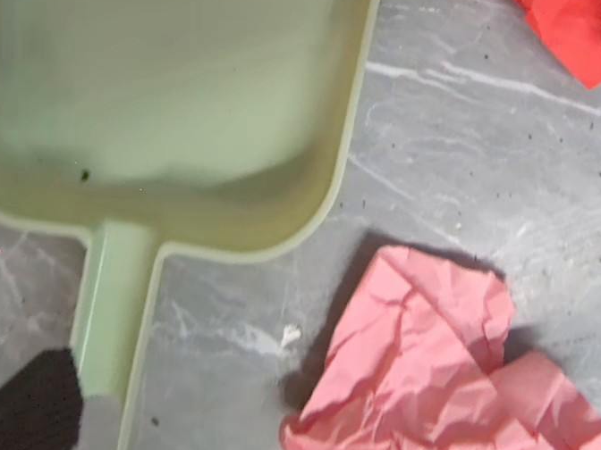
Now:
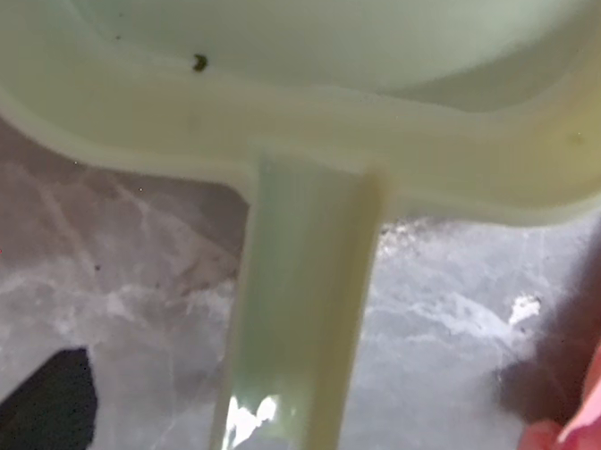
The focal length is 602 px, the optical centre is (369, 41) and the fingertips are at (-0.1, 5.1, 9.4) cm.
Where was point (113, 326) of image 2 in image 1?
[30, 338]
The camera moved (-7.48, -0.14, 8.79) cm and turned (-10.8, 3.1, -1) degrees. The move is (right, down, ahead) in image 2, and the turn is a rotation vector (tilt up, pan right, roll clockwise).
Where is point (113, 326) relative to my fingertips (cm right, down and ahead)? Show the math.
In image 1: (30, 338)
Lens distortion: small
Corrected for the turn = (30, 338) rotated by (10.8, -3.1, 1) degrees = (8, 209)
Disparity in y = 209 - 326 = -117 px
Pixels from centre = 209 - 41 = 168 px
Depth = (focal length × move down - pixels from centre × move ahead) / disparity = (602 × (-0.14) - 168 × 8.79) / (-117) = (-84.28 - 1476.72) / (-117) = -1561 / (-117) = 13.3 cm
Right of the camera ≈ -5.7 cm
Down from the camera ≈ 5.9 cm
From the fingertips = (right, down, depth) - fingertips = (-5.7, 5.9, 13.3) - (-0.1, 5.1, 9.4) = (-5.6, 0.8, 3.9) cm
Between the fingers? no
